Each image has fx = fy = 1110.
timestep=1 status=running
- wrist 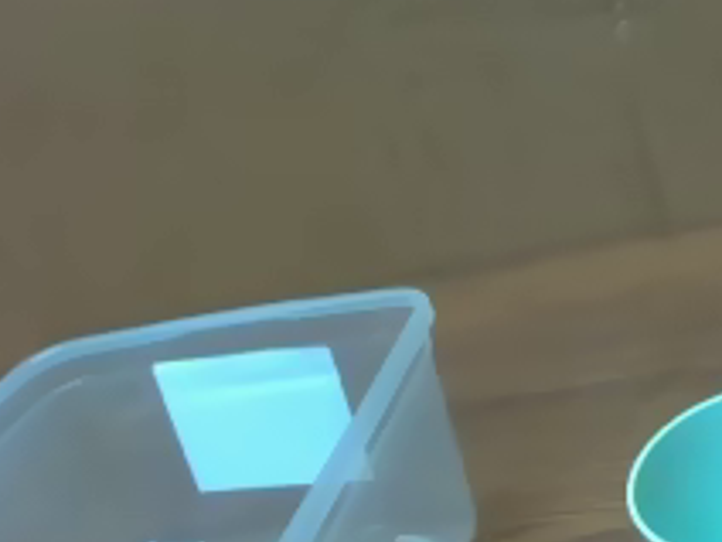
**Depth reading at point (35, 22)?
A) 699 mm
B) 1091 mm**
A)

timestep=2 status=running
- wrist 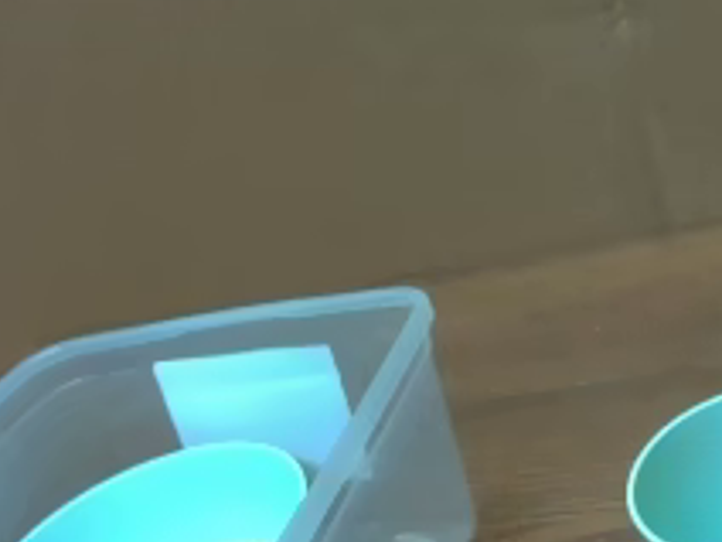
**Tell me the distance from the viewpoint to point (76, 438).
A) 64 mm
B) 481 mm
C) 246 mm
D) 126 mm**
B)

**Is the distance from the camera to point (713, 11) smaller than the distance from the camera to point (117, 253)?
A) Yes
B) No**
A)

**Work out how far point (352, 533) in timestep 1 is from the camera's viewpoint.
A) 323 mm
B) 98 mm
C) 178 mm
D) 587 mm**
A)

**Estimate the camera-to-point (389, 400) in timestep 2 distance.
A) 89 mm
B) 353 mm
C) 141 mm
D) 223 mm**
B)

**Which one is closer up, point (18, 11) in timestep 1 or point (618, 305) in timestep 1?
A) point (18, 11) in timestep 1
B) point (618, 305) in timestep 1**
B)

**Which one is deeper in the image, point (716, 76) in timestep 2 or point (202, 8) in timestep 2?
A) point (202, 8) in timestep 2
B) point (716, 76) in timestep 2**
A)

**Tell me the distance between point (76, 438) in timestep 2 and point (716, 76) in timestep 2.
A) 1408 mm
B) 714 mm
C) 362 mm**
C)

